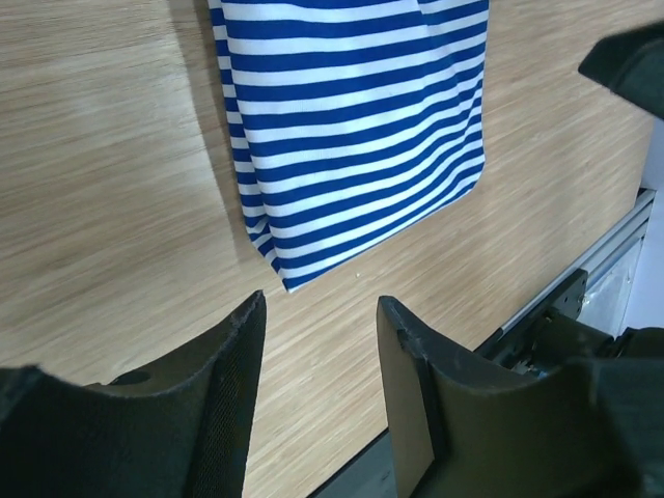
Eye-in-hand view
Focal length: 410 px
sideways offset of the striped cloth seen at (354, 95) from fingertips	Right by 0.012 m.
depth of the striped cloth seen at (354, 95)	0.156 m.
